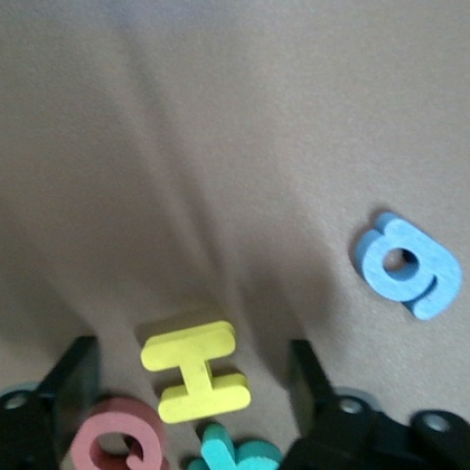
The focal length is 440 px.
right or left: where does the teal letter at <234, 454> have to go to get to the red letter at <121, 442>? Answer: left
Approaching the teal letter at <234, 454>: gripper up or down in frame? Answer: down
